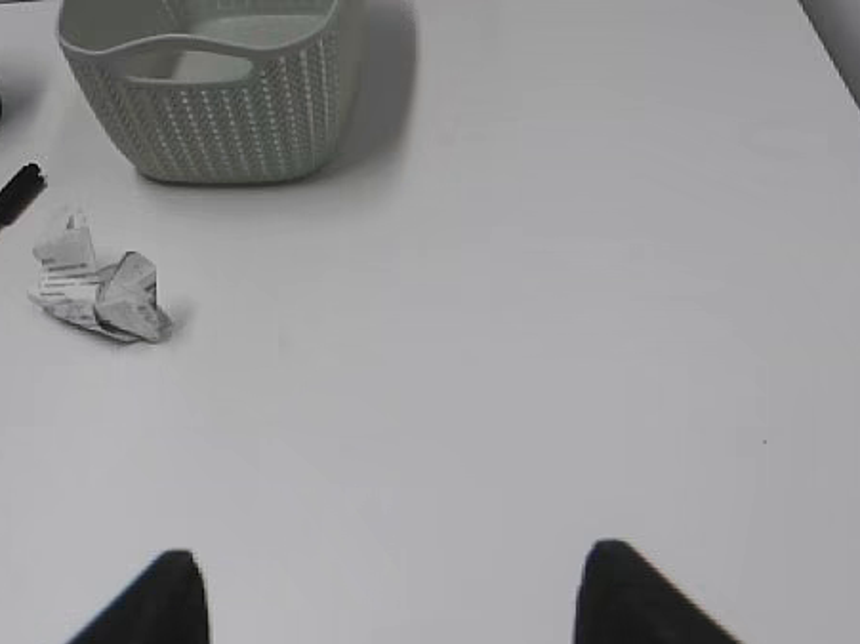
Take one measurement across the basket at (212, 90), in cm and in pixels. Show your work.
Physical size ~ 14.0 cm
Edges: (84, 91), (353, 91)
Size in pixels = 353 - 84 = 269 px
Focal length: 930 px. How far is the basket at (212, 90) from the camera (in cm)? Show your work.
Depth = focal length * physical size / size in pixels = 930 * 14.0 / 269 = 48.4 cm
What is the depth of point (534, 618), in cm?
36.3
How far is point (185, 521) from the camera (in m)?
0.401
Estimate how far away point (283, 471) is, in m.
0.413
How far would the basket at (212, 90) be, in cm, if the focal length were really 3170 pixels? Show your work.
Depth = focal length * physical size / size in pixels = 3170 * 14.0 / 269 = 165.0 cm
